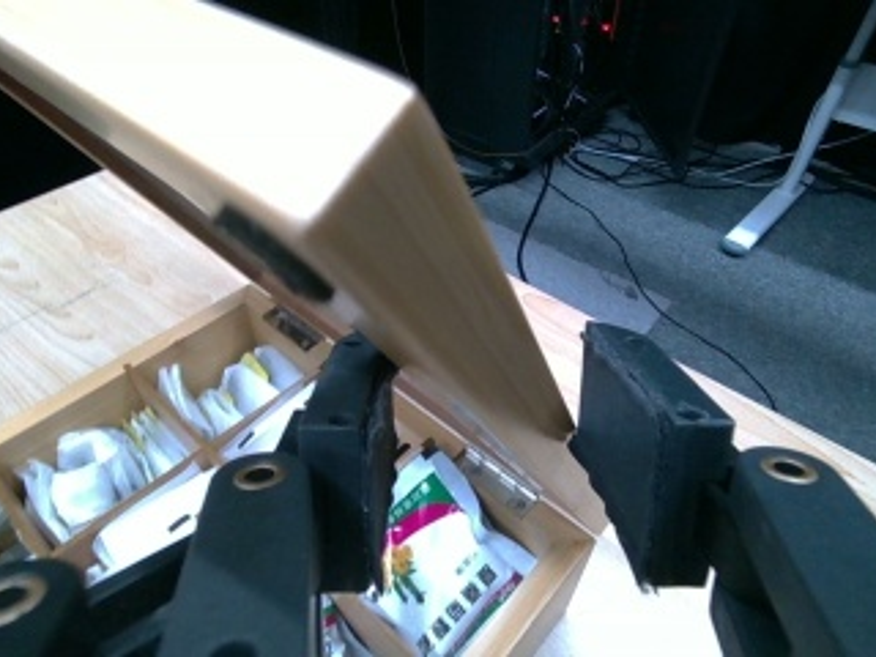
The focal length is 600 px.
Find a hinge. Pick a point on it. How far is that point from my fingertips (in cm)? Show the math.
Where the fingertips would meet: at (486, 363), depth ≈ 11.2 cm
Hinge: at (491, 477), depth ≈ 25.3 cm
Forward = object depth − fingertip depth = 25.3 − 11.2 = 14.1 cm
Right of the fingertips ≈ 1.3 cm
Down from the fingertips ≈ 5.7 cm
Distance = √(forward² + right² + down²) = √(14.1² + 1.3² + 5.7²) = 15.3 cm
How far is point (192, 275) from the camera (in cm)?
45.7
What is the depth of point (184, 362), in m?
0.31
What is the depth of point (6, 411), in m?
0.36
